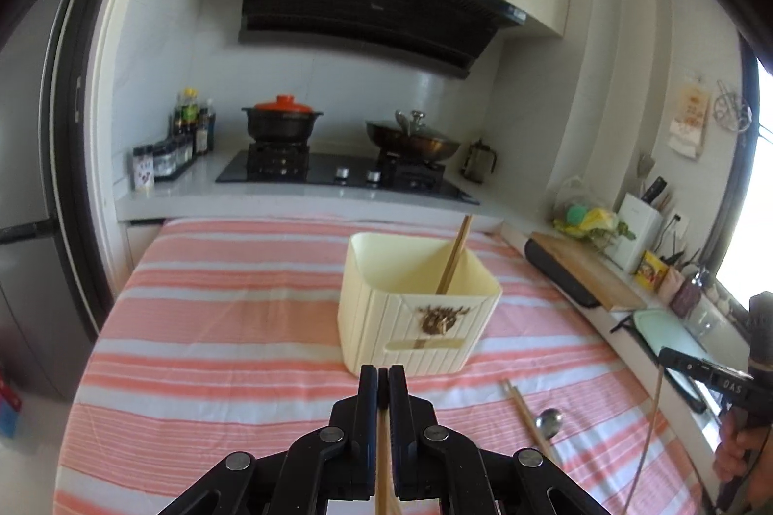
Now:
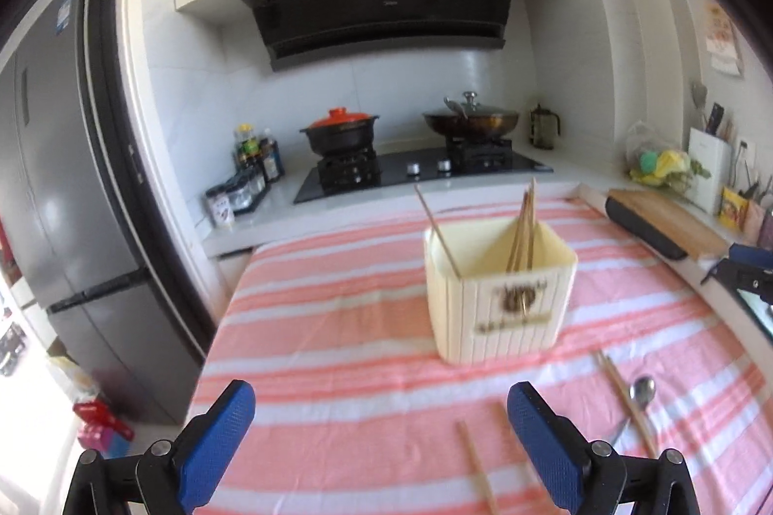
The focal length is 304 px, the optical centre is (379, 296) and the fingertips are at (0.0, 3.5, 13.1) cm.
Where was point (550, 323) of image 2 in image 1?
[463, 348]
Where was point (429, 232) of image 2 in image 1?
[359, 239]
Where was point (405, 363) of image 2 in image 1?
[308, 369]
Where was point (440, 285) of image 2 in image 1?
[363, 294]
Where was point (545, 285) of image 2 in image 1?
[466, 312]
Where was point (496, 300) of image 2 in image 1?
[416, 318]
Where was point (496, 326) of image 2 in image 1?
[410, 343]
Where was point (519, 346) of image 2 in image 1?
[428, 366]
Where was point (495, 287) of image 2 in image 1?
[419, 306]
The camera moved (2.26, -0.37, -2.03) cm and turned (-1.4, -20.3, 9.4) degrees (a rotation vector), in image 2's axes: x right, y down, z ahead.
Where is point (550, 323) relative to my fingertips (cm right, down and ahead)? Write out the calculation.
Match in image 1: (463, 348)
Lens distortion: too large to triangulate
Estimated depth ≈ 30.8 cm
Right of the camera ≈ 19.7 cm
Down from the camera ≈ 3.1 cm
Offset = (right, down, depth) - fingertips = (19.7, 3.1, 30.8) - (0.0, 3.5, 13.1) = (19.7, -0.4, 17.7) cm
Would closing now pinch that exact spot? no
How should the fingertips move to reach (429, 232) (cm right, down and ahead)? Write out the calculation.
Match in image 1: (359, 239)
Lens distortion: too large to triangulate
Estimated depth ≈ 35.7 cm
Right of the camera ≈ 6.1 cm
Down from the camera ≈ -7.7 cm
Offset = (right, down, depth) - fingertips = (6.1, -7.7, 35.7) - (0.0, 3.5, 13.1) = (6.1, -11.2, 22.6) cm
Would closing now pinch that exact spot? no
